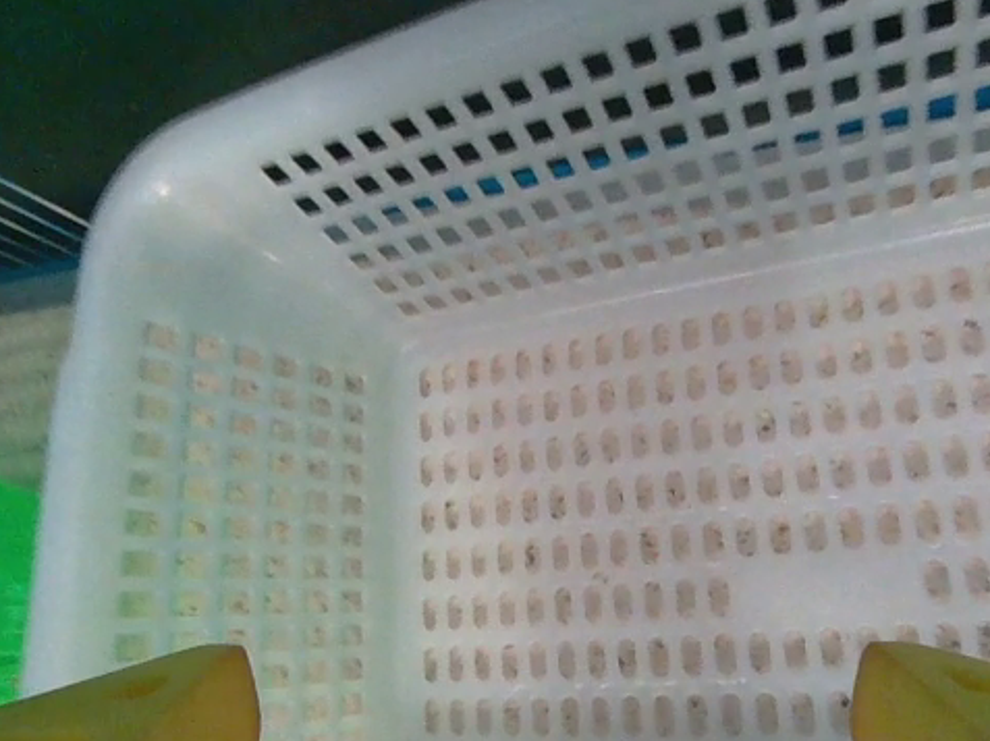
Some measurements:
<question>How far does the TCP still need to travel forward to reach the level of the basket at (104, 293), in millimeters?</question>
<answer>136 mm</answer>
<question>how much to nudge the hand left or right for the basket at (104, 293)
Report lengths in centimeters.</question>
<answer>left 11.9 cm</answer>
